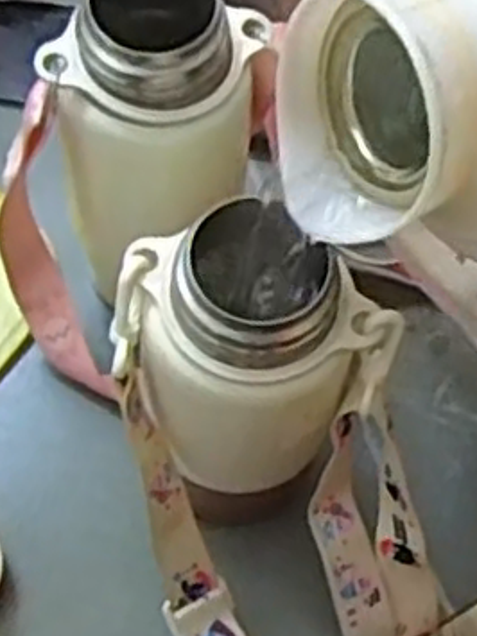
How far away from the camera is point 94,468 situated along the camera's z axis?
508 mm

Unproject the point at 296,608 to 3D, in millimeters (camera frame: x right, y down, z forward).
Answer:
(29, 142, 496)

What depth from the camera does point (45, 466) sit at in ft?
1.67

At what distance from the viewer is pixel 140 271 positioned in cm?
37.3

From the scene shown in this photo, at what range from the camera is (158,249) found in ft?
1.24

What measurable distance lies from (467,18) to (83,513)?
29.8 cm

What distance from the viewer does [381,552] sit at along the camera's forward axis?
45.5 cm

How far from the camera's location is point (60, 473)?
50.6cm

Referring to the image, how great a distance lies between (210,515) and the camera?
0.50 m

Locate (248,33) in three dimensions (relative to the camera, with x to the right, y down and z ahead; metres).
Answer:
(0.004, -0.111, 0.443)

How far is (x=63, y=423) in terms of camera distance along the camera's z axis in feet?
1.70

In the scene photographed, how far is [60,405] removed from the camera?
522mm

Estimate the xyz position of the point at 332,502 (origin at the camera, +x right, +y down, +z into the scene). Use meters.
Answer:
(0.041, 0.081, 0.452)
